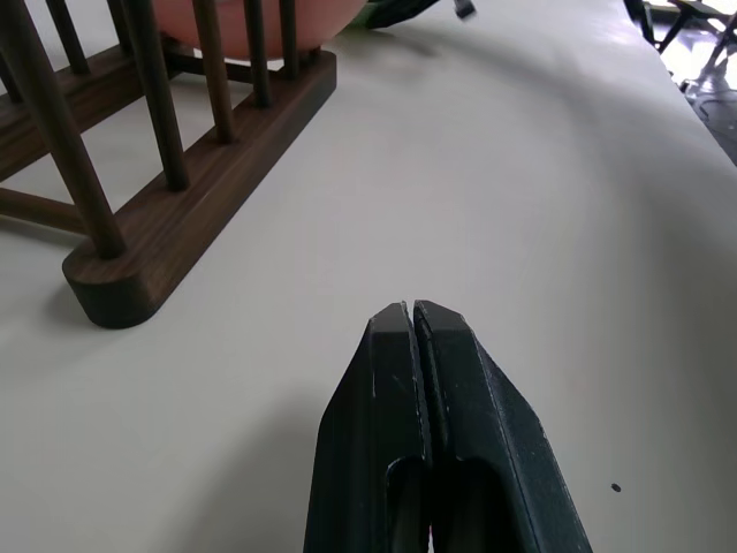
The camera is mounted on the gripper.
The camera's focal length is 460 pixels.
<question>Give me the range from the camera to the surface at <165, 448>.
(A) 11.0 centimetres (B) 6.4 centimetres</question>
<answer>(A)</answer>
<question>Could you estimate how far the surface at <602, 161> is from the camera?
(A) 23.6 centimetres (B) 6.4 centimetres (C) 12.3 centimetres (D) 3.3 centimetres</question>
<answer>(A)</answer>
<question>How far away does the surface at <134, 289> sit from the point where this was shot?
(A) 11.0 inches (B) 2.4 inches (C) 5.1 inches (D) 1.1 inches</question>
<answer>(C)</answer>
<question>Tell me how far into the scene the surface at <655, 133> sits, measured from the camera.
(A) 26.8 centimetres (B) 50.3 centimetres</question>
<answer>(A)</answer>
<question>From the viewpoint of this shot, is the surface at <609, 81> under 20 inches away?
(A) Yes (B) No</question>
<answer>(A)</answer>
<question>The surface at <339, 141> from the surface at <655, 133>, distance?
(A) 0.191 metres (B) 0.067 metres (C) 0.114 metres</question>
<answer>(A)</answer>
